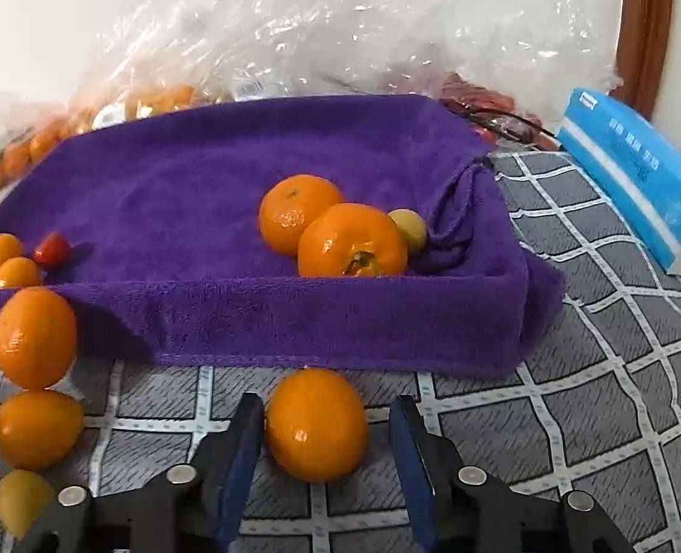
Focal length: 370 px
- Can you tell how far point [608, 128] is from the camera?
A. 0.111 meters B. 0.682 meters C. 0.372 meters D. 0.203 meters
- D.
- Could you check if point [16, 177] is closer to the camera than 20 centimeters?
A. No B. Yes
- A.
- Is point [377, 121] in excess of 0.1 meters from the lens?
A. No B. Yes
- B.
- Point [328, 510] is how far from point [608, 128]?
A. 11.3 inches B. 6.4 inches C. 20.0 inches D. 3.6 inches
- A.
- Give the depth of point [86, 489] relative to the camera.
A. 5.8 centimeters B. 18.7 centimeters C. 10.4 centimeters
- A.
